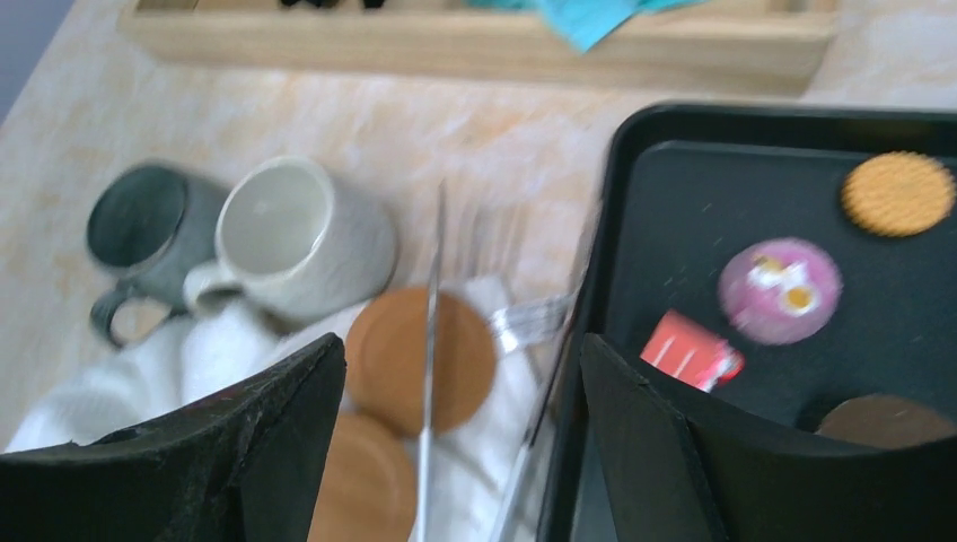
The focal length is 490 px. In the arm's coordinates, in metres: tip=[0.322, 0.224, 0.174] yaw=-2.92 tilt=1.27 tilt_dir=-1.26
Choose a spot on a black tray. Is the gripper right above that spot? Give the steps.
Black tray: at (726, 174)
Going straight down, the gripper lands at: (541, 404)
Gap right in the picture ≈ 0.124 m
Gap up in the picture ≈ 0.136 m
Picture right, in the arm's axes = (cos(yaw), sin(yaw)) = (cos(-2.92), sin(-2.92)) = (-0.976, -0.220)
Picture up, in the arm's axes = (-sin(yaw), cos(yaw)) = (0.220, -0.976)
Move = gap right · picture right + gap up · picture up = 0.124 · (-0.976, -0.220) + 0.136 · (0.220, -0.976) = (-0.091, -0.160) m
New position = tip + move = (0.322, 0.224) + (-0.091, -0.160) = (0.231, 0.064) m
Length of the move = √((-0.091)² + (-0.160)²) = 0.184 m
Lined up (within 0.02 m)? 0.184 ≥ 0.02, so no
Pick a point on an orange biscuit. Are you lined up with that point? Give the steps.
Orange biscuit: at (898, 186)
Going straight down, the gripper lands at: (541, 404)
Gap right in the picture ≈ 0.205 m
Gap up in the picture ≈ 0.108 m
Picture right, in the arm's axes = (cos(yaw), sin(yaw)) = (cos(-2.92), sin(-2.92)) = (-0.976, -0.220)
Picture up, in the arm's axes = (-sin(yaw), cos(yaw)) = (0.220, -0.976)
Move = gap right · picture right + gap up · picture up = 0.205 · (-0.976, -0.220) + 0.108 · (0.220, -0.976) = (-0.176, -0.151) m
New position = tip + move = (0.322, 0.224) + (-0.176, -0.151) = (0.146, 0.073) m
Length of the move = √((-0.176)² + (-0.151)²) = 0.232 m
Lined up (within 0.02 m)? 0.232 ≥ 0.02, so no
